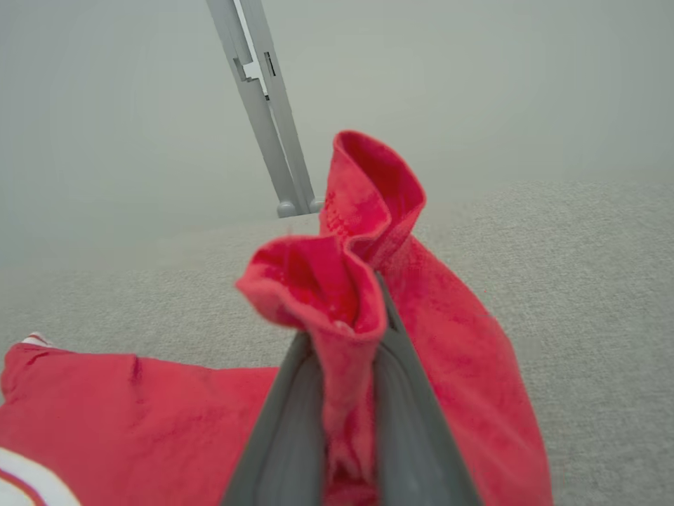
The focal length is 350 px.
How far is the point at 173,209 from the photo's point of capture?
74.4 cm

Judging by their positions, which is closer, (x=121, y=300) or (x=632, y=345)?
(x=632, y=345)

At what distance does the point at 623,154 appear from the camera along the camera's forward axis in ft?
2.017

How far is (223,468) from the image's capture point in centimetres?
15.5

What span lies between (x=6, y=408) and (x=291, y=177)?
56.0cm

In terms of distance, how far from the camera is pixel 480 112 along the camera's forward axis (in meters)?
0.586

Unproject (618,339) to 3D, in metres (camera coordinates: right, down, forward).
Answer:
(0.160, 0.049, 0.193)

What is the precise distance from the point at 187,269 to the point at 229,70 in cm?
40.0

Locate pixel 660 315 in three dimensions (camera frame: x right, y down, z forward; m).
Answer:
(0.192, 0.037, 0.200)

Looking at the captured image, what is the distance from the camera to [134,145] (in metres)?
0.660

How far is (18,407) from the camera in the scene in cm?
18.9

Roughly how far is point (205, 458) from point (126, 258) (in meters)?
0.300

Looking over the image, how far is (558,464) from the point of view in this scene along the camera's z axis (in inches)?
5.95

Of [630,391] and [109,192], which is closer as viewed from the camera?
[630,391]

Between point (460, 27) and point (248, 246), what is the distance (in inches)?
18.16

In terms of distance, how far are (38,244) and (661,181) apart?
44.76 inches

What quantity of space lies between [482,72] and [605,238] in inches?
15.78

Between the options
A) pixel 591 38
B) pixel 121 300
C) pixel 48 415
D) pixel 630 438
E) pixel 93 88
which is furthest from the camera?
pixel 93 88

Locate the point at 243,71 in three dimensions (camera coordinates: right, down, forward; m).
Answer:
(-0.156, -0.304, 0.575)

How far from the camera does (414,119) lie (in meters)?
0.599

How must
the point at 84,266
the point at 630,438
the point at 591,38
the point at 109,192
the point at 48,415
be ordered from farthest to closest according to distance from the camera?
the point at 109,192
the point at 591,38
the point at 84,266
the point at 48,415
the point at 630,438

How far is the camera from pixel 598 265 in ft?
0.788
